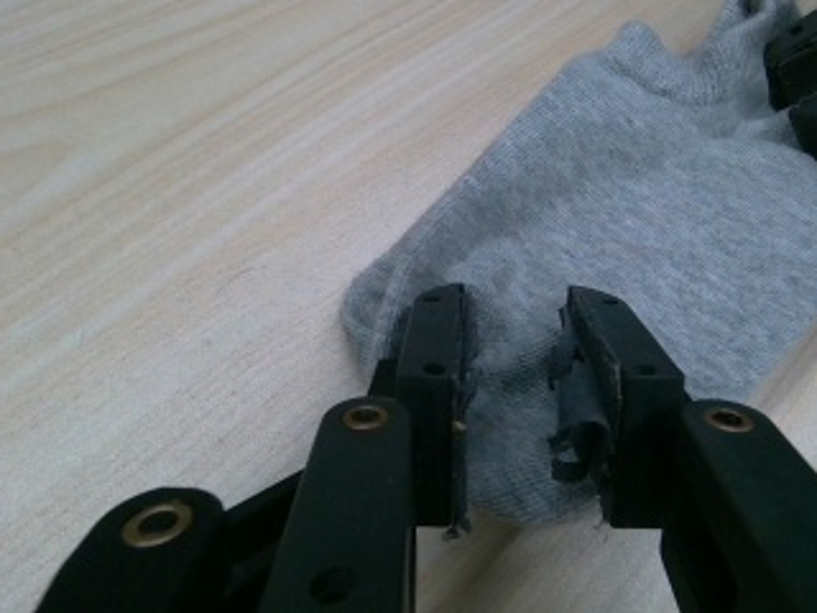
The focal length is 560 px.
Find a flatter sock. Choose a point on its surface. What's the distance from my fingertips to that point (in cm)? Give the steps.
Where the fingertips would meet: at (517, 343), depth ≈ 11.4 cm
Flatter sock: at (647, 195), depth ≈ 13.4 cm
Forward = object depth - fingertip depth = 13.4 - 11.4 = 2.0 cm
Right of the fingertips ≈ 3.3 cm
Down from the fingertips ≈ -3.4 cm
Total distance = sqrt(forward^2 + right^2 + down^2) = sqrt(2.0^2 + 3.3^2 + (-3.4)^2) = 5.1 cm
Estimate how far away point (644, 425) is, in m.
0.073
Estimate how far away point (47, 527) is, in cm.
9.8
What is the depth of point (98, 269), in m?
0.122
